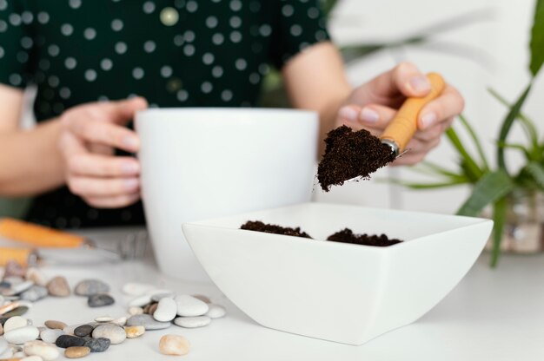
**How far into the scene is the wooden trowel handle at 411,114, counting from the camera, in millimeters?**
755 mm

**What's the 3D distance the green leaf at 509,126 to the spot at 269,251, in millimeters?**
341 mm

**Distance from camera: which is greater, the gray pebble at 147,322 or the spot at 388,91?**
the spot at 388,91

**Report the depth value at the white pebble at 192,321. I need it in millimeters.**
654 mm

**camera distance: the white square bowl at 336,268 less than the green leaf at 509,126? Return a boolean.**
true

**What distance separates the wooden trowel handle at 411,114 from the spot at 228,181, in millimeters?**
148 mm

